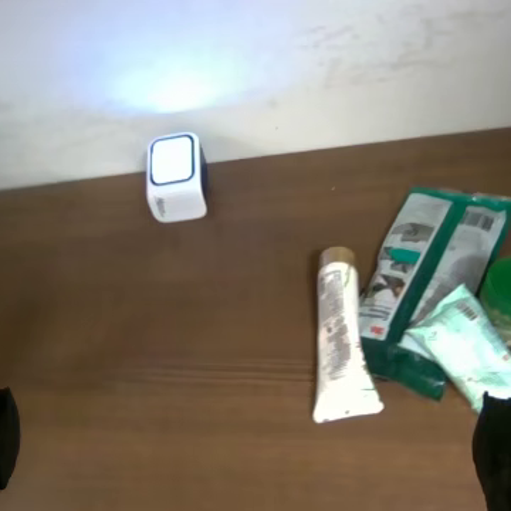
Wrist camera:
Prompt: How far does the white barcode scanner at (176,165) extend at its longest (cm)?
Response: 14.0 cm.

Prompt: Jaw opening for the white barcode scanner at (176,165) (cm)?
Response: 9.5 cm.

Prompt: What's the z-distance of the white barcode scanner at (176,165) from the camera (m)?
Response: 0.728 m.

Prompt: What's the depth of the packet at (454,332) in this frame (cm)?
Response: 47.5 cm.

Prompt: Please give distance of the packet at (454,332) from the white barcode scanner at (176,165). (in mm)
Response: 464 mm.

